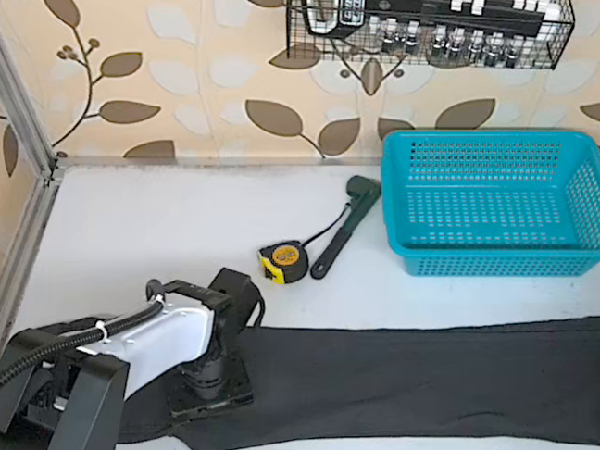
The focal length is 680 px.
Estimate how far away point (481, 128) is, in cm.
121.9
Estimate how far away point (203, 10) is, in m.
1.032
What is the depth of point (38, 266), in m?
1.102
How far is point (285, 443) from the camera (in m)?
0.894
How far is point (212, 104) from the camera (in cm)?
117.0
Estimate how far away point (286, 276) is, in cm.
105.2
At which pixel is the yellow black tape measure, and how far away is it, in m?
(283, 263), 1.058 m
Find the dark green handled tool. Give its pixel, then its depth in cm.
(362, 191), 116.7 cm
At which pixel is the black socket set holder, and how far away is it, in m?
(410, 13), 0.872 m
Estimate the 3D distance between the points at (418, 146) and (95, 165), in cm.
58.1
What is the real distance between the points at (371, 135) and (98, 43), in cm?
48.0
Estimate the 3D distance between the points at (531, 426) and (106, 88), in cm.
85.0
